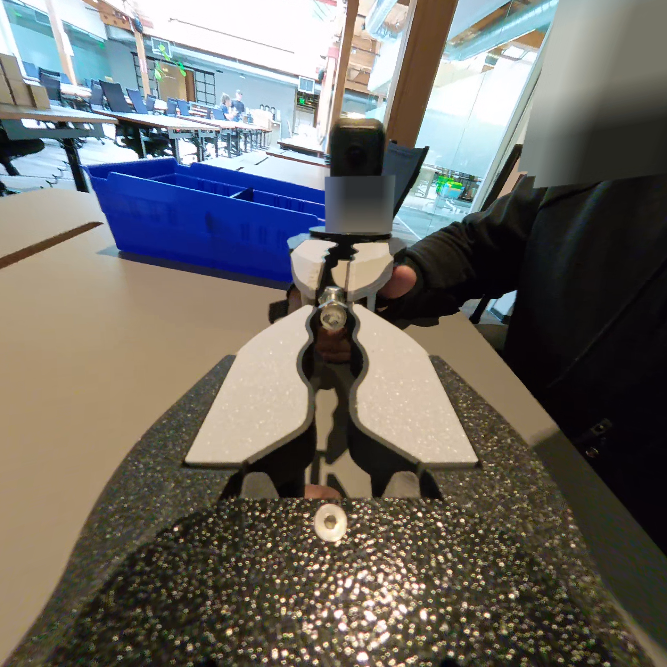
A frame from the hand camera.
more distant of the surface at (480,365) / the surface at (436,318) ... the surface at (436,318)
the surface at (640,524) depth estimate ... 21.4 centimeters
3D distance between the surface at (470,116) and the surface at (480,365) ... 396.2 centimeters
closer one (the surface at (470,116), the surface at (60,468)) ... the surface at (60,468)
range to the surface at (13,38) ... 427.0 centimeters
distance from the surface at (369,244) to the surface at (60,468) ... 23.8 centimeters
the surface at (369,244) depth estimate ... 21.0 centimeters
